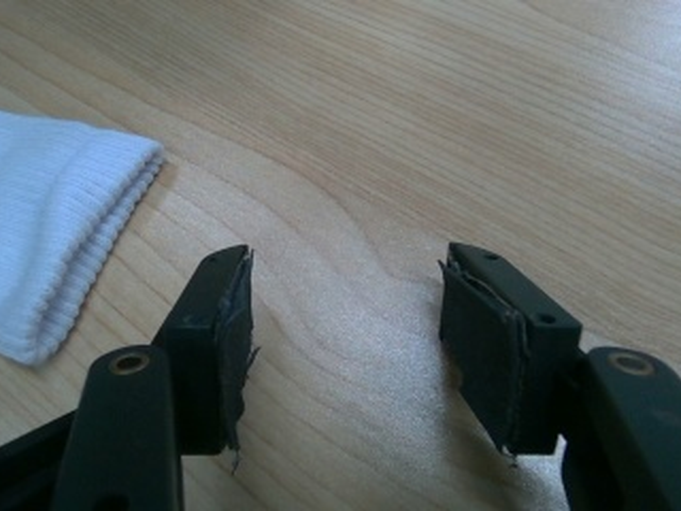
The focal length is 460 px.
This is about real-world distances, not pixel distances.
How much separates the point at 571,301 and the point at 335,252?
0.192 ft

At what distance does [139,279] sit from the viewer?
12.4 centimetres

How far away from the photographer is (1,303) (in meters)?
0.12

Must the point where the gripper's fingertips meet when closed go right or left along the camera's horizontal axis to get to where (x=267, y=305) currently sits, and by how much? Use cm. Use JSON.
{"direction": "left", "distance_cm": 2.0}

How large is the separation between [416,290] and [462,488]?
0.04 meters

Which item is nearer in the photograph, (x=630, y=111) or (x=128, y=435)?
(x=128, y=435)

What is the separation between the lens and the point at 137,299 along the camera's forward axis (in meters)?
0.12

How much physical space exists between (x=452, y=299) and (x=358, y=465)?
4.3 centimetres

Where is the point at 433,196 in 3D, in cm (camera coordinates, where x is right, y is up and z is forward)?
(2.5, 1.6, 12.8)

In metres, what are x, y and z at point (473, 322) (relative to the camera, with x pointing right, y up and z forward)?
(0.023, -0.012, 0.083)

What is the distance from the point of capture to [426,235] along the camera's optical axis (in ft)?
0.41

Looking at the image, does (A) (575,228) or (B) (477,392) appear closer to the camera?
(B) (477,392)

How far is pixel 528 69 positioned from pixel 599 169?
3.9 centimetres

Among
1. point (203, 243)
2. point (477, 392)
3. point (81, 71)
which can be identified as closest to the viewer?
point (477, 392)

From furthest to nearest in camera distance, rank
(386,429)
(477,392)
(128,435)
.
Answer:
(386,429)
(477,392)
(128,435)

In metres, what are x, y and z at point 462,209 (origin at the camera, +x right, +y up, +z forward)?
(0.032, 0.012, 0.126)

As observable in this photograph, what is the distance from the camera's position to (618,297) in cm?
11.4

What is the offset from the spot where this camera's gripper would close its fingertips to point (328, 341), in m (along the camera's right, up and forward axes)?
(-0.004, -0.013, 0.001)

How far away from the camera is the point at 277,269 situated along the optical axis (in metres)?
0.12

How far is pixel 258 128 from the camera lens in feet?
0.47

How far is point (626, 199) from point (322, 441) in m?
0.10

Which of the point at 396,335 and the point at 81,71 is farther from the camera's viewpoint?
the point at 81,71

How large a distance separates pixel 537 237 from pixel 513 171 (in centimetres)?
2.0

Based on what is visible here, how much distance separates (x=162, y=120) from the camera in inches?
5.79

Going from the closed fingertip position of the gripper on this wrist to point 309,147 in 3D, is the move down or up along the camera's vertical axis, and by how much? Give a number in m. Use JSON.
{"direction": "up", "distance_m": 0.041}

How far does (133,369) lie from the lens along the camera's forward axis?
6.3cm

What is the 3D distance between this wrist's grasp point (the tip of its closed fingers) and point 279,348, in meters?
0.02
